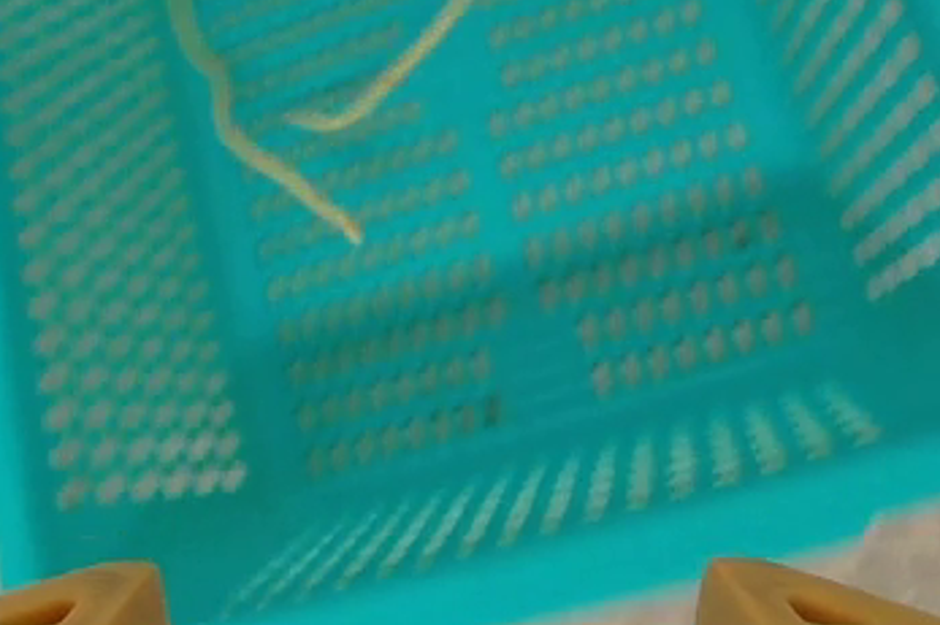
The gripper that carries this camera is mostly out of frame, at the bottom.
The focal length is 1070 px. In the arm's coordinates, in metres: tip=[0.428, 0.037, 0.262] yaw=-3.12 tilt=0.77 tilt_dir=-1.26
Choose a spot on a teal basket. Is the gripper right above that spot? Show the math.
Teal basket: pixel (730, 266)
Spot straight below the gripper: (617, 556)
Error right in the picture ≈ 0.027 m
Error up in the picture ≈ 0.083 m
Picture right, in the arm's axes = (cos(yaw), sin(yaw)) = (cos(-3.12), sin(-3.12)) = (-1.000, -0.022)
Picture up, in the arm's axes = (-sin(yaw), cos(yaw)) = (0.022, -1.000)
Move = error right * picture right + error up * picture up = 0.027 * (-1.000, -0.022) + 0.083 * (0.022, -1.000) = (-0.025, -0.084) m
New position = tip + move = (0.428, 0.037) + (-0.025, -0.084) = (0.403, -0.047) m
Length of the move = sqrt((-0.025)^2 + (-0.084)^2) = 0.088 m
Lined up (within 0.02 m)? 0.088 >= 0.02, so no
